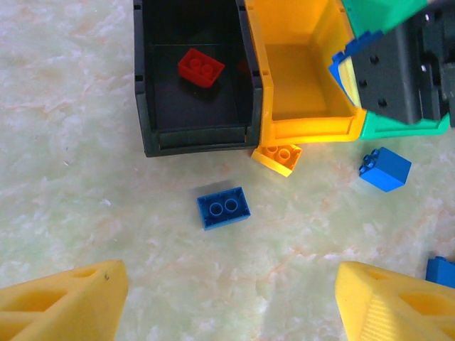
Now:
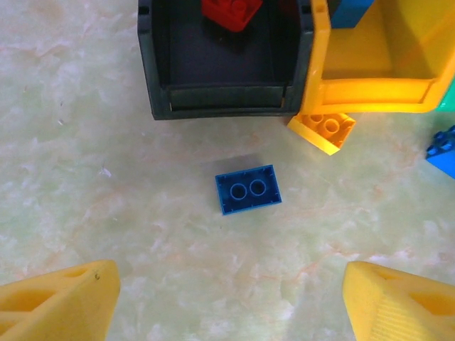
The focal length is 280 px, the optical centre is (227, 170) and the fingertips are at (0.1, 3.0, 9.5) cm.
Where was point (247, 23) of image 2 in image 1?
[214, 81]
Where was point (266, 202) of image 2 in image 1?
[239, 216]
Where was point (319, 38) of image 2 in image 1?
[266, 92]
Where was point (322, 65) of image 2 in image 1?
[271, 110]
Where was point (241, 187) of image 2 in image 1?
[218, 205]
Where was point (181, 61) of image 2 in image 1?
[164, 111]
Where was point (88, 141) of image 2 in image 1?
[90, 178]
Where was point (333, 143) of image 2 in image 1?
[287, 167]
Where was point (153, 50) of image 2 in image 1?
[146, 105]
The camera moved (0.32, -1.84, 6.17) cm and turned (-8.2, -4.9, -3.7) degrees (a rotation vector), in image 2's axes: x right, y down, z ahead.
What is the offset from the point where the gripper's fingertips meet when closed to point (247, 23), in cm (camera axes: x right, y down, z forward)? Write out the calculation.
Match in image 1: (214, 81)
Lens distortion: small, but the parallax is too slight for a reliable depth
Depth ≈ 25.4 cm
Right of the camera ≈ 1.8 cm
Down from the camera ≈ -13.5 cm
From the fingertips = (right, down, depth) - fingertips = (1.8, -13.5, 25.4) - (0.1, 3.0, 9.5) = (1.7, -16.5, 15.9) cm
Between the fingers? no
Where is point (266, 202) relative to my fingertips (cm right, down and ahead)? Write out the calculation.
Match in image 1: (239, 216)
Lens distortion: small
With the camera's turn undone = (239, 216) rotated by (8.2, 4.9, 3.7) degrees = (261, 177)
Parallax in y = 177 - 202 = -25 px
Pixels from centre = 177 - 170 = 7 px
Depth = (focal length · move down - pixels from centre · move ahead) / parallax = (280 · (-1.84) - 7 · 6.17) / (-25) = (-515.2 - 43.19) / (-25) = -558.39 / (-25) = 22.3 cm
Right of the camera = (x - centre x) · depth / focal length = (266 - 227) · 22.3 / 280 = 3.1 cm
Down from the camera = (y - centre y) · depth / focal length = (202 - 170) · 22.3 / 280 = 2.5 cm
From the fingertips = (right, down, depth) - fingertips = (3.1, 2.5, 22.3) - (0.1, 3.0, 9.5) = (3.0, -0.5, 12.8) cm
Between the fingers? no
